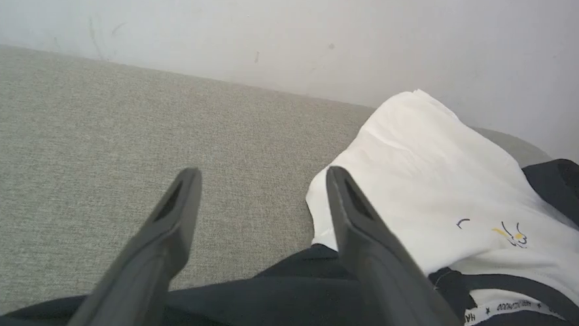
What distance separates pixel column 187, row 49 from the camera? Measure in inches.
20.4 inches
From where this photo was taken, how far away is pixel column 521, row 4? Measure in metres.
0.561 metres
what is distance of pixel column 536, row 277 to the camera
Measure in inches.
10.3 inches
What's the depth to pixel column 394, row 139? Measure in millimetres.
379 millimetres
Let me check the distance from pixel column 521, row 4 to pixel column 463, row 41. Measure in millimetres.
115 millimetres
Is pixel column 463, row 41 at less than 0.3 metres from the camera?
no
